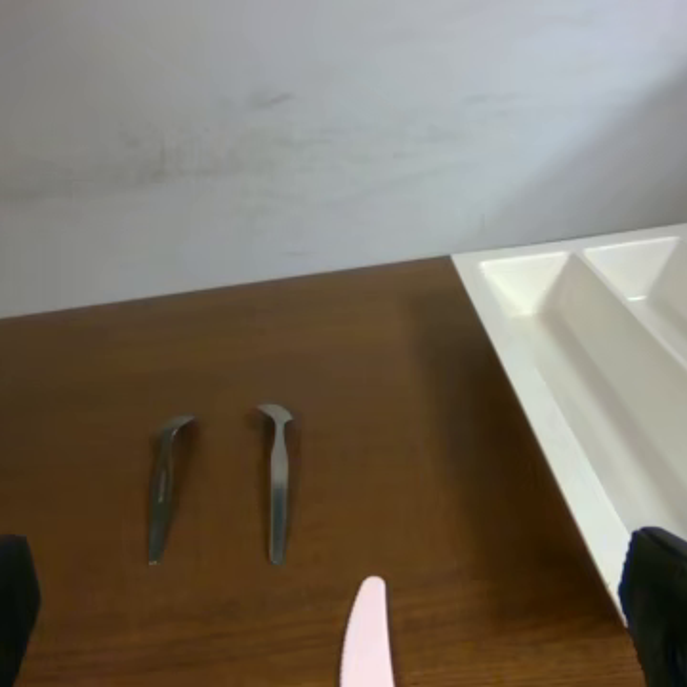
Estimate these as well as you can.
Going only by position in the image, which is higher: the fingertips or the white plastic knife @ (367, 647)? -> the fingertips
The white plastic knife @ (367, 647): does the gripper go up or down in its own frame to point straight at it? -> down
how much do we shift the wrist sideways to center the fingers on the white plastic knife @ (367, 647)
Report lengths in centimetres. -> right: 1.5 cm
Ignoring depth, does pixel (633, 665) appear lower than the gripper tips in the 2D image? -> yes
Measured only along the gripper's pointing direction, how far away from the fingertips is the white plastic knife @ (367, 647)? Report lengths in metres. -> 0.111 m
